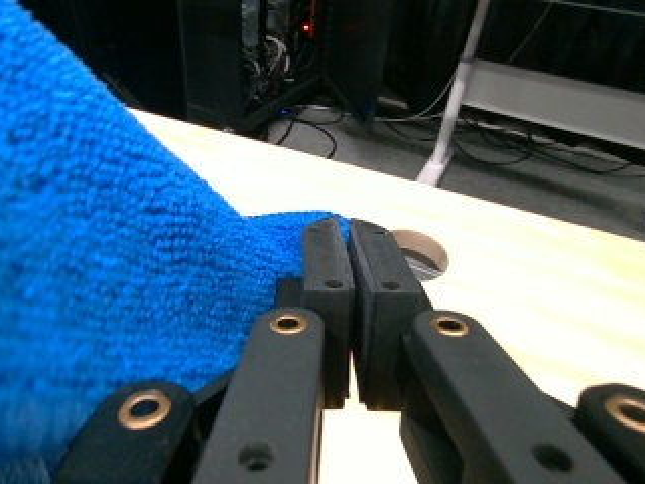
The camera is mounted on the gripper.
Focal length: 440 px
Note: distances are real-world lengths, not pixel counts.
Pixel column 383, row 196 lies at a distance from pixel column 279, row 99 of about 1.5 meters.
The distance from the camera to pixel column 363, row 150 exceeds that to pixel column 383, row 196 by 1.4 meters.
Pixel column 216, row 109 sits 1.5 meters from the camera.
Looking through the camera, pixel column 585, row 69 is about 1.6 meters away.
